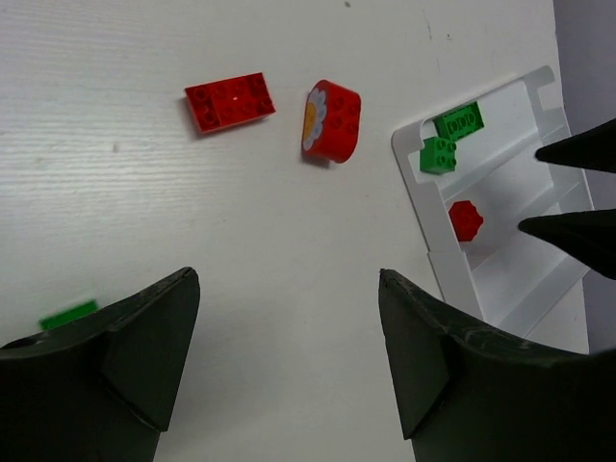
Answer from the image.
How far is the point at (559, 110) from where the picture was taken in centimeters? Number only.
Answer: 48
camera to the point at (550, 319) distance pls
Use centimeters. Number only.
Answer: 51
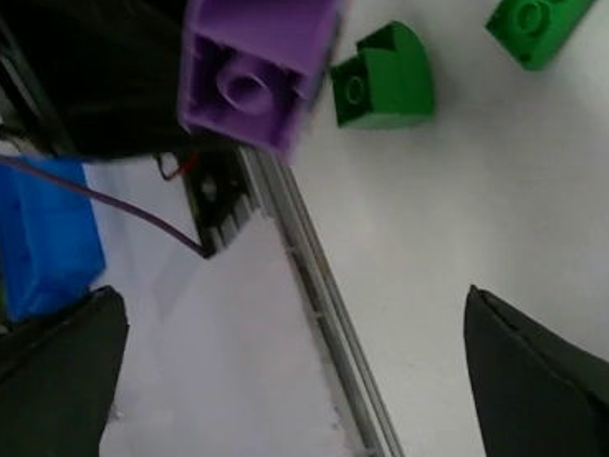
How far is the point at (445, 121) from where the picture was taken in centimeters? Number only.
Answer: 32
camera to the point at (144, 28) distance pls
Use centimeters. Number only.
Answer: 19
